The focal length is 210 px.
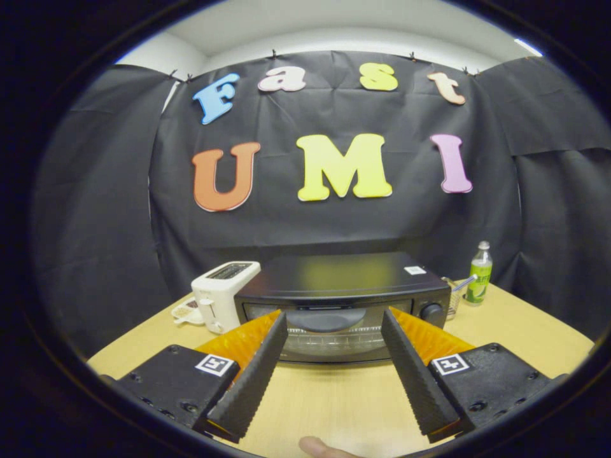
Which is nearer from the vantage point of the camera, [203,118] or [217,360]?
[217,360]

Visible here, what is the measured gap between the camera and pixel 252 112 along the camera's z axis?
0.77 meters

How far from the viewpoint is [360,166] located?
2.439 ft

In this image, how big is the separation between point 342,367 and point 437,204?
741 mm

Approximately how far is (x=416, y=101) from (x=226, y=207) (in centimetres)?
102.4

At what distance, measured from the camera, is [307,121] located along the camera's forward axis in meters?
0.75

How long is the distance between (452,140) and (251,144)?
35.07 inches

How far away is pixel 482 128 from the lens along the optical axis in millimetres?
611

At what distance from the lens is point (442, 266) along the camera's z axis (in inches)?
27.52

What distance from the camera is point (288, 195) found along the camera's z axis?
0.76 m

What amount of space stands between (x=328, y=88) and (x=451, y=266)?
1092 mm

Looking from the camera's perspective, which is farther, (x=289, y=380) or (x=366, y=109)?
(x=366, y=109)

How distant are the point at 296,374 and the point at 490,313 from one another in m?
0.50

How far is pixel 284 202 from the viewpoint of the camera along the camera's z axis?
0.76 m

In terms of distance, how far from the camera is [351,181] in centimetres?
74.9

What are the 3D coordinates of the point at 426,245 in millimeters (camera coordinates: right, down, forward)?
(472, 76, 706)

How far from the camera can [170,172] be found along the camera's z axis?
762mm

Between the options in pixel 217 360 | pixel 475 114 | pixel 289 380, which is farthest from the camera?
pixel 475 114

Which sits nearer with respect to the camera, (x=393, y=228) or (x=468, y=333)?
(x=468, y=333)

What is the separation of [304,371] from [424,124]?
107.0 centimetres

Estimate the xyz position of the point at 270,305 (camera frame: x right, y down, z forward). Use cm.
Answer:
(-5.1, 11.9, 26.0)

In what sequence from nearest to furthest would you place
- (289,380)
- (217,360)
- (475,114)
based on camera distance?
(217,360) < (289,380) < (475,114)

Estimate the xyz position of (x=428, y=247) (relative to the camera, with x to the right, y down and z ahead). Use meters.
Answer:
(0.482, 0.083, 0.706)
